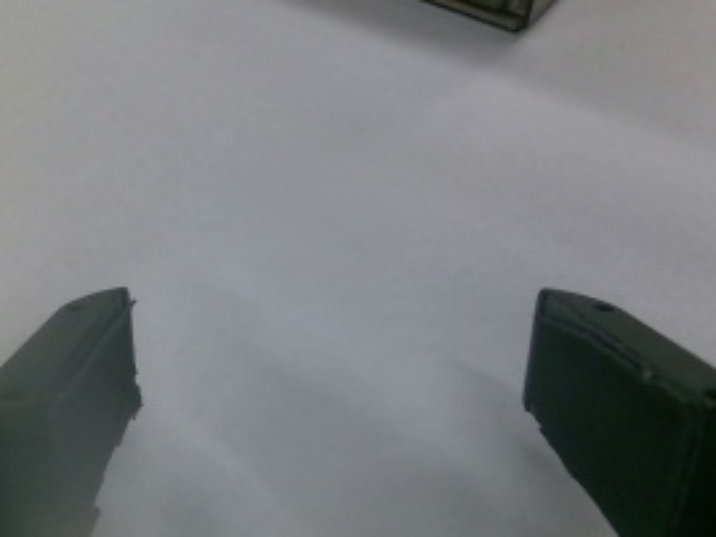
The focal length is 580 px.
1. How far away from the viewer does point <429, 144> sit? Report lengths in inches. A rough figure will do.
6 inches.
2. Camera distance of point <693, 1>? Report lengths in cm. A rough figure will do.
18 centimeters.
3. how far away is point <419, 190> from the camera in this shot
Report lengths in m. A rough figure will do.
0.15 meters.
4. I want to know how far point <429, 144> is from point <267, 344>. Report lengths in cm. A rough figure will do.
7 centimeters.
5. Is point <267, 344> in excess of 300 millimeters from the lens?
No.
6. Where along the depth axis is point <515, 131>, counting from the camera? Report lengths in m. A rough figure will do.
0.16 meters.
